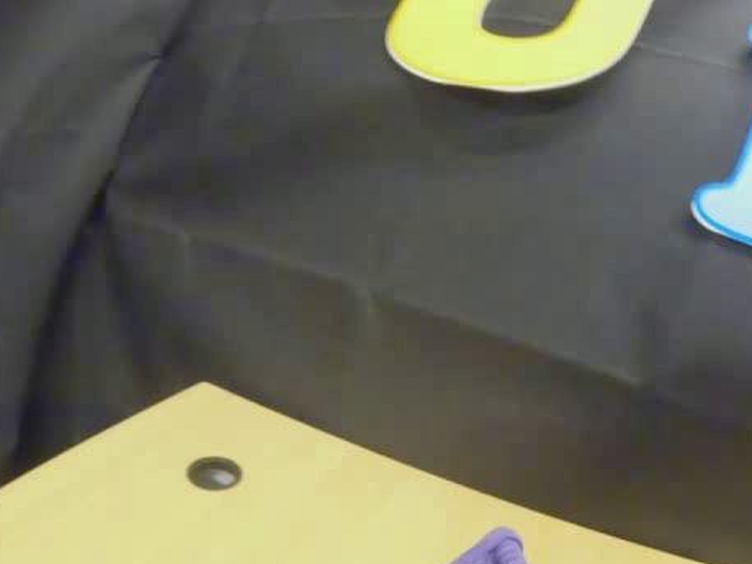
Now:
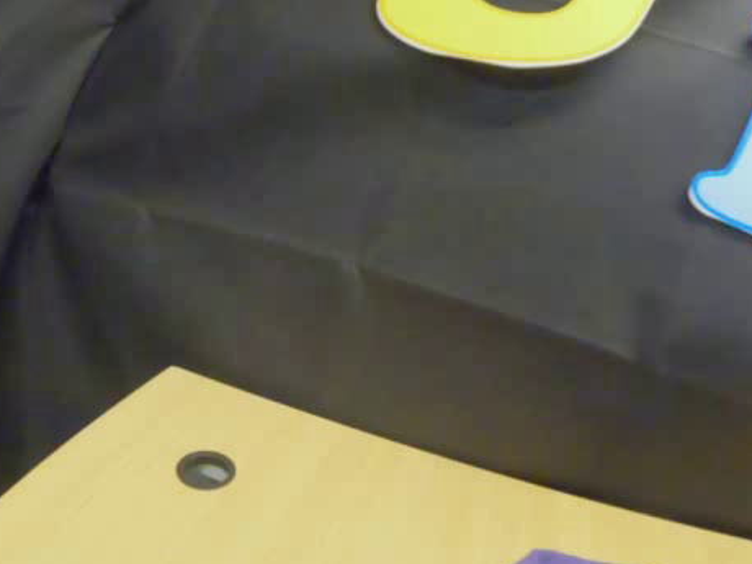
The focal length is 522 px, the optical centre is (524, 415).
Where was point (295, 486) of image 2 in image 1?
[299, 495]
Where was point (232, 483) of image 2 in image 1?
[238, 487]
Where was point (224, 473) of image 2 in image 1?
[232, 478]
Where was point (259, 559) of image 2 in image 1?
[237, 556]
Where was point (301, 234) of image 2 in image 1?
[322, 259]
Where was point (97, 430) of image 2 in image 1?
[117, 430]
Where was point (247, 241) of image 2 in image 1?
[274, 265]
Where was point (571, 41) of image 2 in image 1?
[566, 62]
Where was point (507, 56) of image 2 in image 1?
[507, 81]
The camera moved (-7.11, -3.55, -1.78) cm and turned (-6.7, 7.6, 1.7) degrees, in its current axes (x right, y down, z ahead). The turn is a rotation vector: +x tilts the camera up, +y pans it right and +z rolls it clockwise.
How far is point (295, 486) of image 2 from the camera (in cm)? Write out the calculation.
Same point in image 1: (299, 495)
Lens distortion: too large to triangulate
Depth ≈ 47.8 cm
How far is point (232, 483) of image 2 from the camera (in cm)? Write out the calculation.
Same point in image 1: (238, 487)
Lens distortion: too large to triangulate
Depth ≈ 44.8 cm
